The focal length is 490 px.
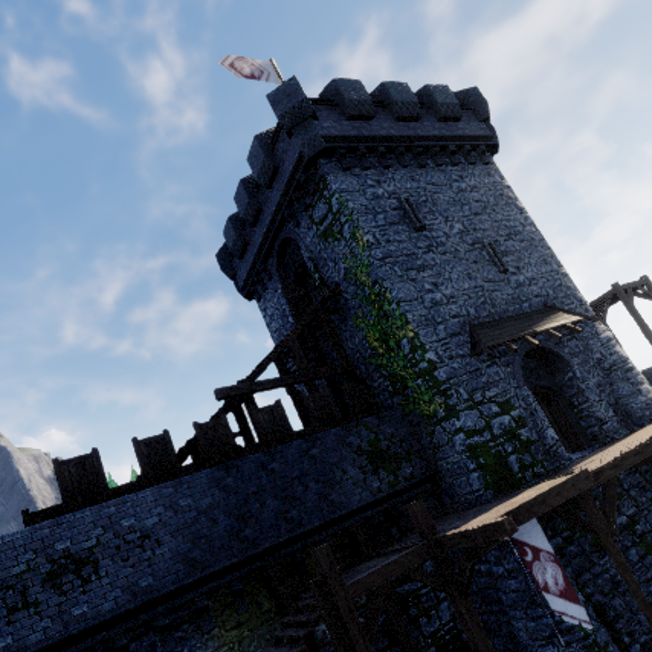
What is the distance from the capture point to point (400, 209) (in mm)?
19884

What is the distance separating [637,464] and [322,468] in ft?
31.6

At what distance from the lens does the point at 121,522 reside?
11529 millimetres

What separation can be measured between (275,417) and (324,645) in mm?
6847

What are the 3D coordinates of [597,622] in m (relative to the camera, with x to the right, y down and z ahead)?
(7.09, 7.75, 12.54)

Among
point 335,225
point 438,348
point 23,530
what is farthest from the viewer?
point 335,225

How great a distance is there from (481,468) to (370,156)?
13005 millimetres

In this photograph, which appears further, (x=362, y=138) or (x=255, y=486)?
(x=362, y=138)

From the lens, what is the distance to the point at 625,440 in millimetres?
16700

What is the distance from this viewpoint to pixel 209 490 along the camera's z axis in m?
13.0

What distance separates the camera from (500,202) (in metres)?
22.9

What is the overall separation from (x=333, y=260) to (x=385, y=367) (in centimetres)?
488

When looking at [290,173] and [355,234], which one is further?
[290,173]

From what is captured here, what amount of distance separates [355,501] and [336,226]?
10302mm

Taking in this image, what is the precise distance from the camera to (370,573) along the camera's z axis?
10646mm

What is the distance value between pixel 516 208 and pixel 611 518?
14.8 meters

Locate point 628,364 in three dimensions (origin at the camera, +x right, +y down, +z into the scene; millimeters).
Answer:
(12187, 1597, 20376)

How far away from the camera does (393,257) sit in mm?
18361

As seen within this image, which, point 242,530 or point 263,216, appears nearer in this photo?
point 242,530

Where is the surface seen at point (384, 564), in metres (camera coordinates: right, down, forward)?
(1.34, 5.54, 11.01)

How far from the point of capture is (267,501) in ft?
44.5

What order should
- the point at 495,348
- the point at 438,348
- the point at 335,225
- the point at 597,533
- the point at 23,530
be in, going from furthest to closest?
the point at 335,225
the point at 495,348
the point at 438,348
the point at 597,533
the point at 23,530

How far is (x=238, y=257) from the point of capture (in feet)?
84.8
